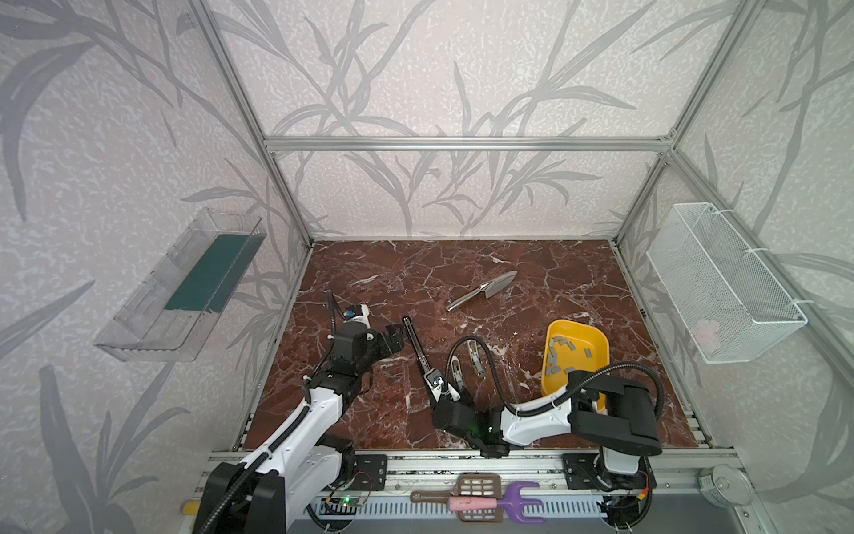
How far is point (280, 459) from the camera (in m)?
0.45
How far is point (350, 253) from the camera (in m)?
1.20
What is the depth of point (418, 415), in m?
0.84
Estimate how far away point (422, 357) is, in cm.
91.7
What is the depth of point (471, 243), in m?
1.23
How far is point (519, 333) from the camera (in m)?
0.99
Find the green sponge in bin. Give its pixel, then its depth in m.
(217, 279), 0.646 m
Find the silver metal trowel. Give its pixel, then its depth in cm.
(491, 287), 108.1 cm
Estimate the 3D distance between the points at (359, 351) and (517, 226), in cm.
79.6
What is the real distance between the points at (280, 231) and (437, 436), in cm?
82.0
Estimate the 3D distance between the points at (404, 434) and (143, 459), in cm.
50.6
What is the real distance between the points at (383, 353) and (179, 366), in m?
0.43
